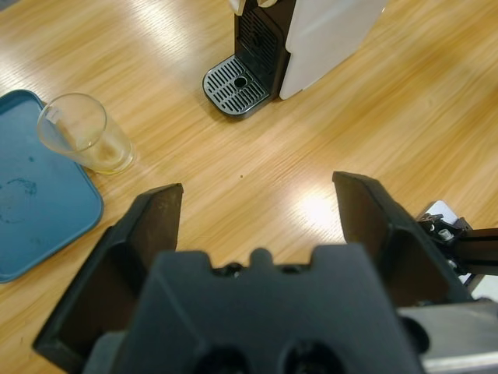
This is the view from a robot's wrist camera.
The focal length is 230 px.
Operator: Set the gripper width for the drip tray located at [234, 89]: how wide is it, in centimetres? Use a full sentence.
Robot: The true width of the drip tray located at [234, 89] is 7.4 centimetres.
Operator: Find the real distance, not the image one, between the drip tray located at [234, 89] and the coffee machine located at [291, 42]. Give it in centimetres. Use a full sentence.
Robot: Going straight from the drip tray located at [234, 89] to the coffee machine located at [291, 42] covers 11.3 centimetres.
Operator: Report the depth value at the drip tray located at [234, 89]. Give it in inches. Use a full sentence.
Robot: Seen from the camera, the drip tray located at [234, 89] lies at a depth of 13.3 inches.
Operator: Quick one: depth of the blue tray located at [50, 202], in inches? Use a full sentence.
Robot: The range from the camera to the blue tray located at [50, 202] is 12.0 inches.
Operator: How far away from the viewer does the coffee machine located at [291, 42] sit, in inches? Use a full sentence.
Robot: The distance between the lens and the coffee machine located at [291, 42] is 9.8 inches.
